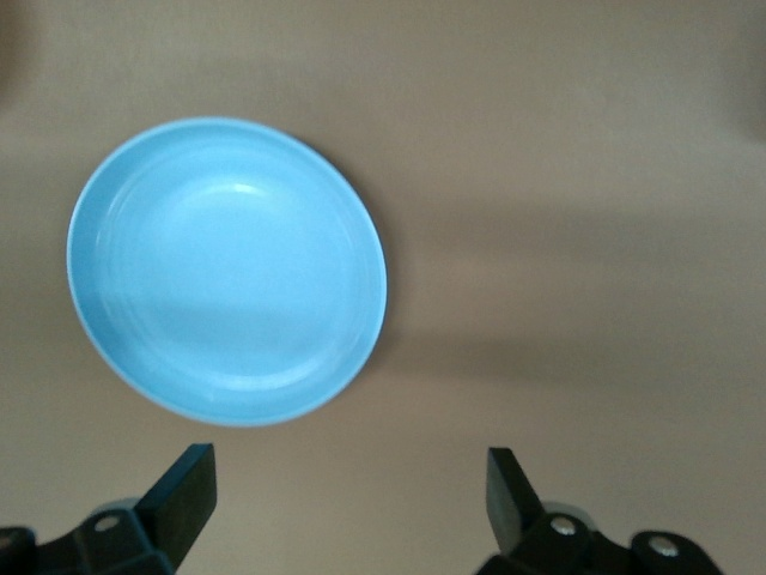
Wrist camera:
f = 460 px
how wide would u say the light blue plate is
Measure in centimetres. Roughly is fine. Say it as you would aloud.
Twenty centimetres.
